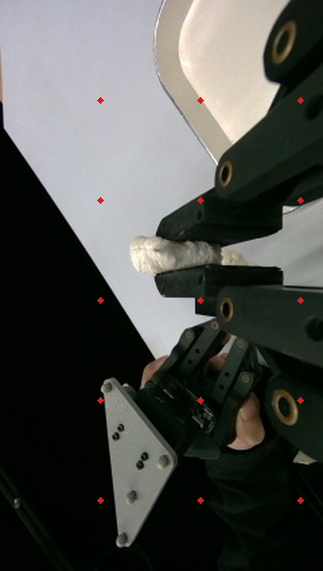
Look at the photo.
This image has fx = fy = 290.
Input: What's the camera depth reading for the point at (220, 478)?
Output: 11.1 in.
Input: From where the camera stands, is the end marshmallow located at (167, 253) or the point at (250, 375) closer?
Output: The end marshmallow located at (167, 253).
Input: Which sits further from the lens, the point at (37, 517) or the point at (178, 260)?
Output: The point at (37, 517).
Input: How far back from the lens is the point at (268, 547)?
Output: 11.1 in.
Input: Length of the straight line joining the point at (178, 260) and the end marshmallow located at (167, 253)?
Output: 0.2 in.
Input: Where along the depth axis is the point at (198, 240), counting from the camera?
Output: 3.8 in.
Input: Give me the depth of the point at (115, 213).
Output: 15.0 in.
